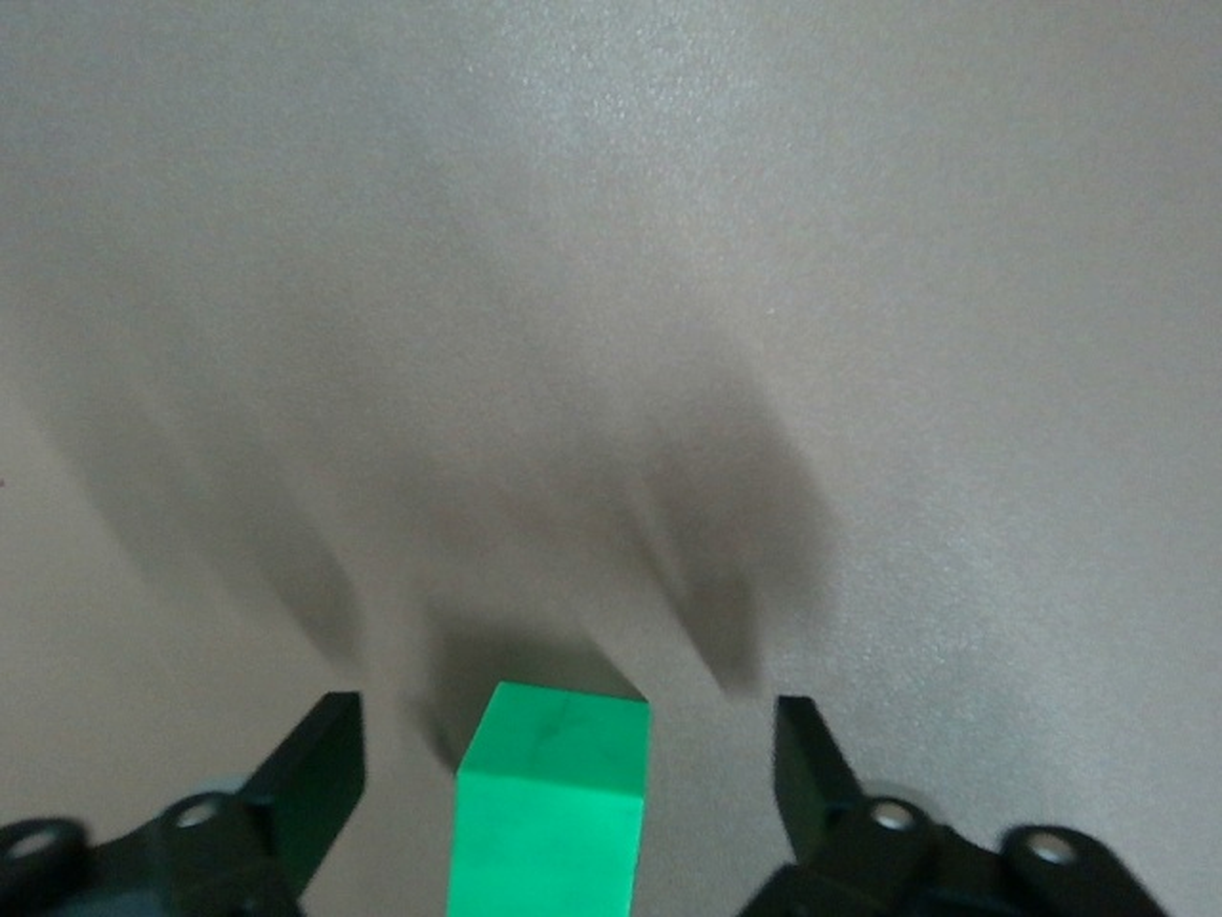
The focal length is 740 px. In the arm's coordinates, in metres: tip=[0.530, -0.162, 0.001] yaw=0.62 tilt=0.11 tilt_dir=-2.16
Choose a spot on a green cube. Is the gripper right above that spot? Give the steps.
Green cube: pixel (548, 816)
Going straight down, the gripper lands at: (570, 746)
Error right in the picture ≈ 0.004 m
Error up in the picture ≈ 0.011 m, ignoring height (the point only appears below the landing spot because of the viewpoint)
Picture right, in the arm's axes = (cos(yaw), sin(yaw)) = (cos(0.62), sin(0.62)) = (0.814, 0.581)
Picture up, in the arm's axes = (-sin(yaw), cos(yaw)) = (-0.581, 0.814)
Move = error right × picture right + error up × picture up = 0.004 × (0.814, 0.581) + 0.011 × (-0.581, 0.814) = (-0.003, 0.011) m
Target = tip + move = (0.530, -0.162) + (-0.003, 0.011) = (0.527, -0.151) m
Distance to move = √((-0.003)² + 0.011²) = 0.011 m
Lined up (within 0.02 m)? 0.011 < 0.02, so yes
